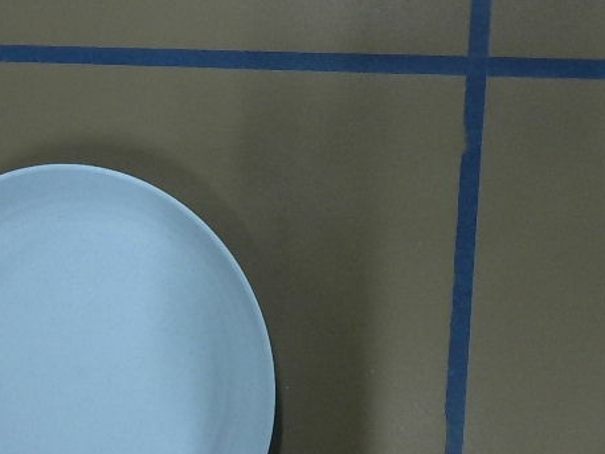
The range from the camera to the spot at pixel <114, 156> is 348mm.
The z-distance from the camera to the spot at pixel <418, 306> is 325mm.
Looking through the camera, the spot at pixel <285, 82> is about 332mm away.
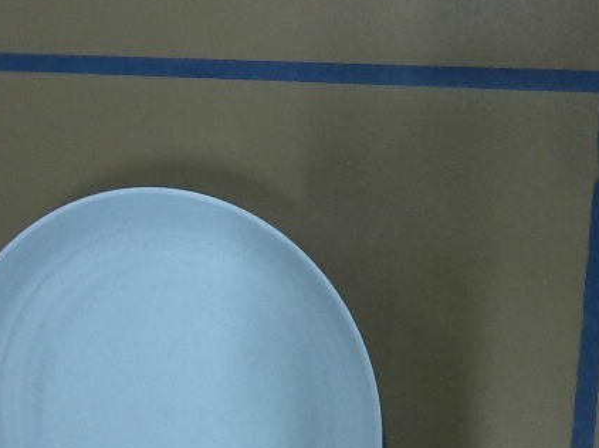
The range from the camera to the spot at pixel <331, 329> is 306mm.
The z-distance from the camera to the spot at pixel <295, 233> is 334mm.
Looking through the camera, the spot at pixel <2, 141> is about 377mm away.
